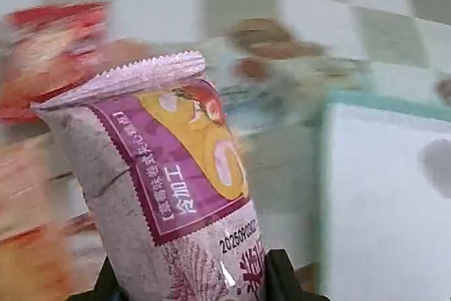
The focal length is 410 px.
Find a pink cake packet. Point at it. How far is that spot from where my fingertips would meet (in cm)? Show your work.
Where the fingertips would meet: at (193, 262), depth: about 13.1 cm
Pink cake packet: at (145, 134), depth: about 9.2 cm
Forward = object depth - fingertip depth = 9.2 - 13.1 = -3.9 cm
Right of the fingertips: about -1.1 cm
Down from the fingertips: about -3.9 cm
Straight-line distance = sqrt(forward^2 + right^2 + down^2) = sqrt((-3.9)^2 + (-1.1)^2 + (-3.9)^2) = 5.6 cm
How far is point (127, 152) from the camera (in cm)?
9.0
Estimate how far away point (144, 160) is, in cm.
9.0
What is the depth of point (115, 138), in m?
0.090
